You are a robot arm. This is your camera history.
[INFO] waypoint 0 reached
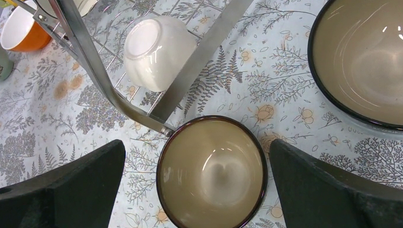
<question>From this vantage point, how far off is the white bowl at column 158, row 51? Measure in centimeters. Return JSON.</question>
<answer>{"estimate_cm": 27.8}</answer>
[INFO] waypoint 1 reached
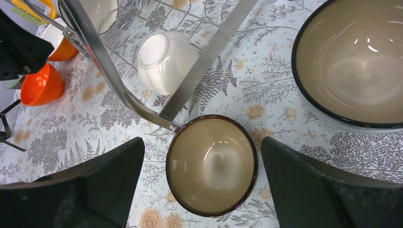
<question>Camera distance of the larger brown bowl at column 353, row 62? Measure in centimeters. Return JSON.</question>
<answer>{"estimate_cm": 20.9}</answer>
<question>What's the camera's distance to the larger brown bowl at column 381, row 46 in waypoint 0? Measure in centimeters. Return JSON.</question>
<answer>{"estimate_cm": 21.5}</answer>
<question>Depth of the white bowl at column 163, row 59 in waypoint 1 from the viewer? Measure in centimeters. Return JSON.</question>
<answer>{"estimate_cm": 26.8}</answer>
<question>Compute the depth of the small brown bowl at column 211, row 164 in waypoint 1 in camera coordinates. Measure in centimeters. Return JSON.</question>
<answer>{"estimate_cm": 28.0}</answer>
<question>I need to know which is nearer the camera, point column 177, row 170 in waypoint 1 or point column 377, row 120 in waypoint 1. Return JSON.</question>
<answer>{"estimate": "point column 377, row 120 in waypoint 1"}</answer>
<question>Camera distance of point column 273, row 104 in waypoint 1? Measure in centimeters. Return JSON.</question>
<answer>{"estimate_cm": 27.6}</answer>
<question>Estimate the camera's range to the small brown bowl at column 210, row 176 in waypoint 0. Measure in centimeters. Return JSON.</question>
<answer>{"estimate_cm": 28.7}</answer>
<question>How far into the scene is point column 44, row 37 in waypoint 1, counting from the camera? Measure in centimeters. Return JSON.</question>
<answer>{"estimate_cm": 53.9}</answer>
